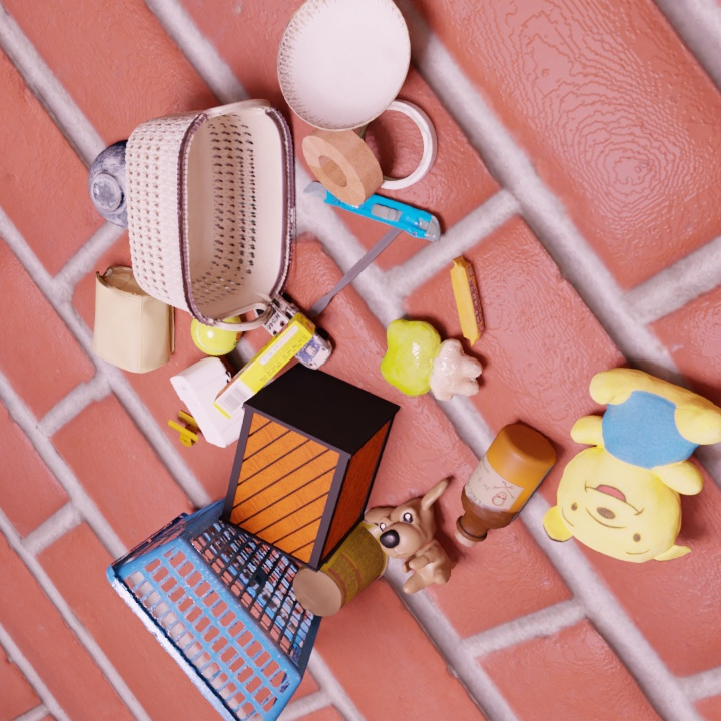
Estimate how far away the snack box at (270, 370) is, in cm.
109.6
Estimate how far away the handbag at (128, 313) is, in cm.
122.3
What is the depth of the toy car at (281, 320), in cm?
112.2
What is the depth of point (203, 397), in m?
1.139
